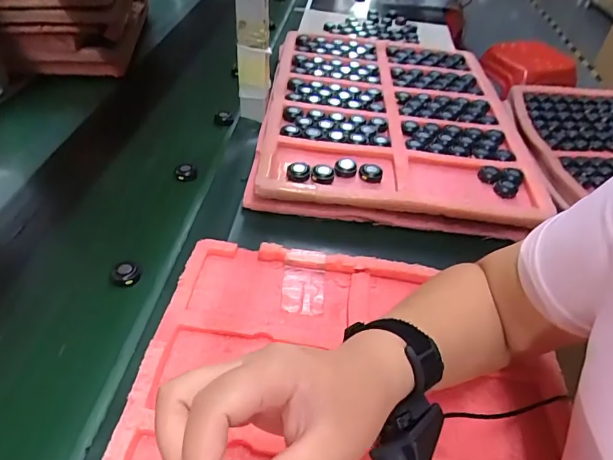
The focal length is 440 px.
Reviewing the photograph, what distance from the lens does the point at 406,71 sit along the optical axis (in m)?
0.82

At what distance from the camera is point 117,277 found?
473mm

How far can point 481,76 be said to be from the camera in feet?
2.70

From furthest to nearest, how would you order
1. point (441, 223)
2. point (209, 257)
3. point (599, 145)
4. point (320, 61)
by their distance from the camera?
point (599, 145)
point (320, 61)
point (441, 223)
point (209, 257)

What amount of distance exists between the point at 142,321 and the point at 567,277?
403mm

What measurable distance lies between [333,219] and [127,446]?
340mm

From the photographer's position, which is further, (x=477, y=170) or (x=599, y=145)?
(x=599, y=145)

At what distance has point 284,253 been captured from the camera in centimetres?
48.6

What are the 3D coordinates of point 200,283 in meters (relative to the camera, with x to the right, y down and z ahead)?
(-0.109, 0.056, 0.451)

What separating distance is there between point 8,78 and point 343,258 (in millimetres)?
716

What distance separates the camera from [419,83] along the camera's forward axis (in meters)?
0.79

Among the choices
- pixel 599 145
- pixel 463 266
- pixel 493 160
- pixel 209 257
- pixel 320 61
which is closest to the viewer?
pixel 463 266

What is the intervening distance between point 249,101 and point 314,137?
5.43 inches

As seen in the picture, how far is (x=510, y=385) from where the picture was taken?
409 millimetres

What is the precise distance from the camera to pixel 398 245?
22.37 inches

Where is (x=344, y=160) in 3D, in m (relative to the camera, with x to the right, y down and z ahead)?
(0.051, -0.093, 0.584)

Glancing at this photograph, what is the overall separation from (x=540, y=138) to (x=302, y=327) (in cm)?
74.5

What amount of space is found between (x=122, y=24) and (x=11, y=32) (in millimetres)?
179

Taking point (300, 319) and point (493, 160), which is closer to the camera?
point (300, 319)

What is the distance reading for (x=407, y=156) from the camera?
0.62m

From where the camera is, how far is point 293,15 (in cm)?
124.1

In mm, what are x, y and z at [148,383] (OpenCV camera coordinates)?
(-131, 127, 363)

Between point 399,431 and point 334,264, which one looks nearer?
point 399,431
